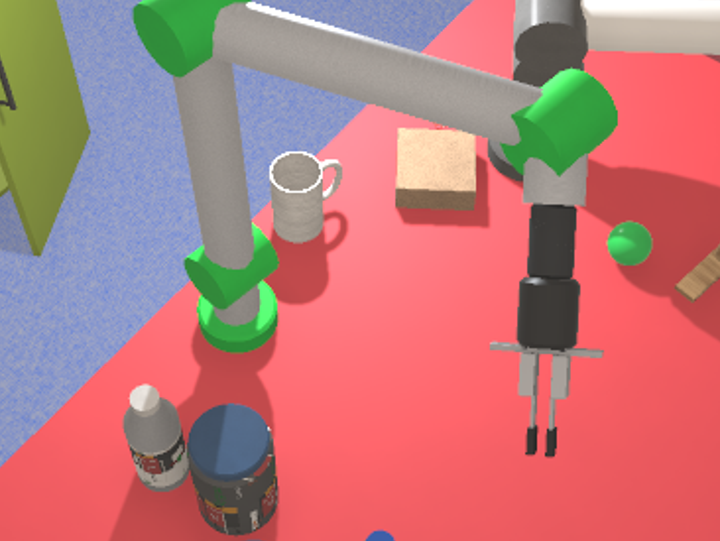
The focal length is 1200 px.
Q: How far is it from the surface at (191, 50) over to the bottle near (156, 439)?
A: 1.4 feet
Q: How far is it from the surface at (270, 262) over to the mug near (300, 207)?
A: 0.5 feet
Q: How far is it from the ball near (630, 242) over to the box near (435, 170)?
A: 0.9 feet
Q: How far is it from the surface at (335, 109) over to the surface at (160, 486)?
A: 4.8 feet
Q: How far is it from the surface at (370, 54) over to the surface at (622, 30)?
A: 1.6 feet
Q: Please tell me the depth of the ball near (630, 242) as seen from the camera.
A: 4.9 feet
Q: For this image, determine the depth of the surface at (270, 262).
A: 4.5 feet
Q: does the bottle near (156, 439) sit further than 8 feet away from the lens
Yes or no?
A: no
